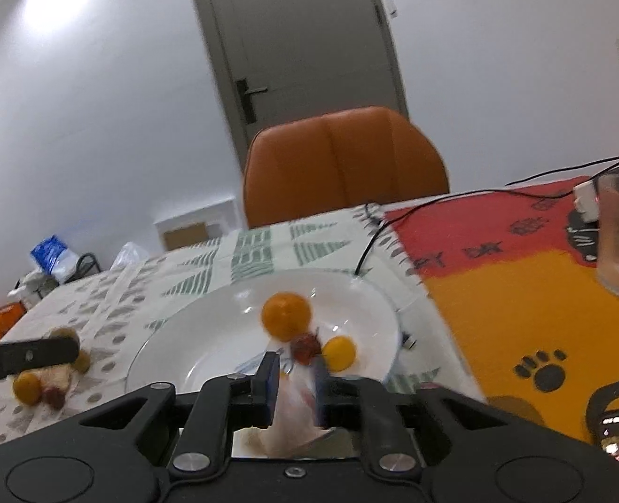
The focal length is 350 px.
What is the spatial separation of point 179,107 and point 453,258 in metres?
1.635

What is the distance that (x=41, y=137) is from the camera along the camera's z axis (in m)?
1.523

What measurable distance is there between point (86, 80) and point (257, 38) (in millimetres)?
943

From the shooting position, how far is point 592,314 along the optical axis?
231mm

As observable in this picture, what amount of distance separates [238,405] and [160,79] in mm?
1848

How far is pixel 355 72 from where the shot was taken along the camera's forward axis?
158.5 cm

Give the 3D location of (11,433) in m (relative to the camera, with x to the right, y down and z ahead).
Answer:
(-0.309, 0.183, 0.226)

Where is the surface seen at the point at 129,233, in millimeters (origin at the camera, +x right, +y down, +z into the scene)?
(-1013, -116, 1806)

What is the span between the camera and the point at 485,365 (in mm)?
225

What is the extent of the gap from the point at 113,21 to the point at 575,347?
212.3 centimetres

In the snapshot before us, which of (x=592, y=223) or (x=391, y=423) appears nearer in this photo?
(x=391, y=423)

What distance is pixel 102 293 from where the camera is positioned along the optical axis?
1.653 feet

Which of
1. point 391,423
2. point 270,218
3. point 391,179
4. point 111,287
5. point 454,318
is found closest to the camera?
point 391,423

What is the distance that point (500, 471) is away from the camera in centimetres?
4.7

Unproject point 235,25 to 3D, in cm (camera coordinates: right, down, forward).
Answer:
(-34.8, -112.9, 145.0)

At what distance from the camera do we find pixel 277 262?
1.464 ft

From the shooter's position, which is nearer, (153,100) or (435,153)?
(435,153)

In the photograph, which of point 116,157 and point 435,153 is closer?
point 435,153

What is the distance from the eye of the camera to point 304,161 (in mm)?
811

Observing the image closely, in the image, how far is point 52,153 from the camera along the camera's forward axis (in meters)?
1.573

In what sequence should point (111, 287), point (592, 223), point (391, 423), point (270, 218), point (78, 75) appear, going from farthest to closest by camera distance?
1. point (78, 75)
2. point (270, 218)
3. point (111, 287)
4. point (592, 223)
5. point (391, 423)

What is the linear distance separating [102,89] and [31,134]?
56.4 cm

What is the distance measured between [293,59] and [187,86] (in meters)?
0.541
